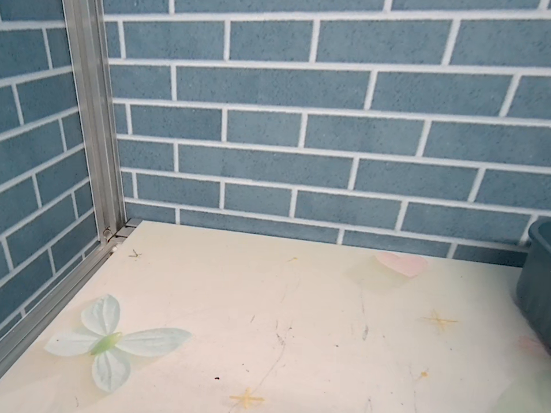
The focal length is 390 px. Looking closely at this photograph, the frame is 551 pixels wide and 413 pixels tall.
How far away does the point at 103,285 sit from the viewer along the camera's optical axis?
35.9 cm

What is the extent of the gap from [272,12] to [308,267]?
0.24 m

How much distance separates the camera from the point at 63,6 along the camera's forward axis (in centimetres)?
42.0

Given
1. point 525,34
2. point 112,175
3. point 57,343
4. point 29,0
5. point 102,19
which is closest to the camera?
point 57,343

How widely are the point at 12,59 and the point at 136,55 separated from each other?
14.1 cm

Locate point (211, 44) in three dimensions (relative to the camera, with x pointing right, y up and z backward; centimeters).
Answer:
(-7.4, 16.0, -44.3)

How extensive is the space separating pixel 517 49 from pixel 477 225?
164 millimetres

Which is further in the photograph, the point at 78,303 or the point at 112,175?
the point at 112,175

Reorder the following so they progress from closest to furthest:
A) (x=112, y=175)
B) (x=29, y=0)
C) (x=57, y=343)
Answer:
(x=57, y=343) → (x=29, y=0) → (x=112, y=175)

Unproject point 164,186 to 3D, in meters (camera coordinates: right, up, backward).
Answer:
(-0.151, 0.024, -0.509)

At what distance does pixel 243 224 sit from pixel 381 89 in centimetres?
20.8

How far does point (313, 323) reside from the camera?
0.35 metres

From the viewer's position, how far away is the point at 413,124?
1.466ft

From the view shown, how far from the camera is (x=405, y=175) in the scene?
0.47 meters

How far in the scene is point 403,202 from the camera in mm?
485

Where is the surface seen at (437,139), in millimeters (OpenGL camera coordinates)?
(158, 58, -452)

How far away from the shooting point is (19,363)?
26.1 cm

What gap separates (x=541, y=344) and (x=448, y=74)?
0.782ft

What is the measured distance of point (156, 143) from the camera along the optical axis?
0.49 meters

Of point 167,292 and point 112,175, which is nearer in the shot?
point 167,292

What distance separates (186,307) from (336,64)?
0.896ft

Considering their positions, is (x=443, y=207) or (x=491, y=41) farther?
(x=443, y=207)

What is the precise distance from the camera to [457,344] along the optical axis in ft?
1.13
